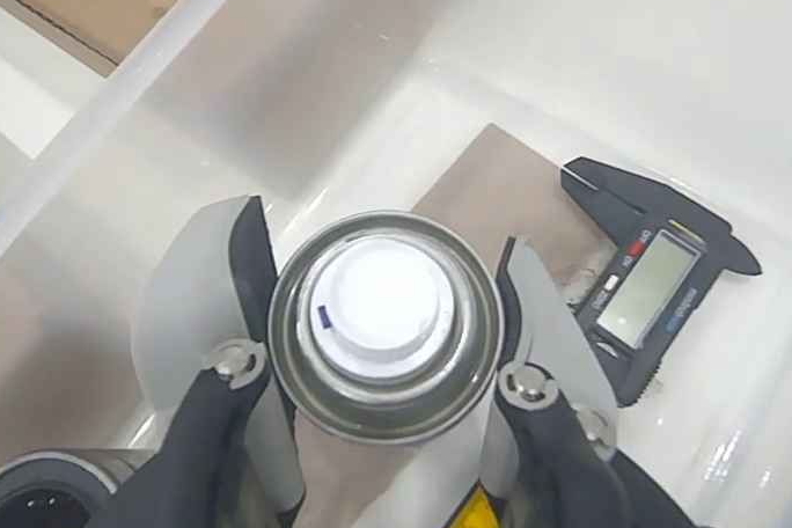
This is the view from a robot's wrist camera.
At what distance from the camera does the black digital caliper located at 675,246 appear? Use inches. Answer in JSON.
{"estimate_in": 7.1}
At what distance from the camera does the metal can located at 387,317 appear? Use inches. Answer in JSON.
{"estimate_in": 4.2}
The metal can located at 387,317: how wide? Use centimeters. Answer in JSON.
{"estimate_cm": 4.6}
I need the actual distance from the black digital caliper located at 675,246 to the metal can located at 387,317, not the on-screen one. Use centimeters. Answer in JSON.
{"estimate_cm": 12.2}
